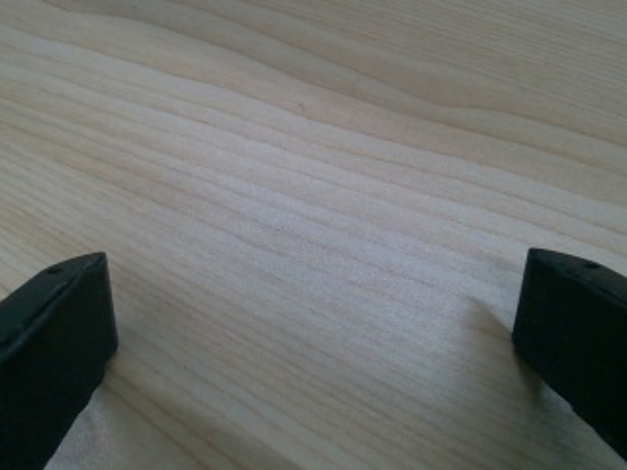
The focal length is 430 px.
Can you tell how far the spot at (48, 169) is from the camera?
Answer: 11 centimeters
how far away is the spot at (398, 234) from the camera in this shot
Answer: 11 centimeters
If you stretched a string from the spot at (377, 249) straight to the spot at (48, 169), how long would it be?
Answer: 9 centimeters
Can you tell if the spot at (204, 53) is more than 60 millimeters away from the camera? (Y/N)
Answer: Y
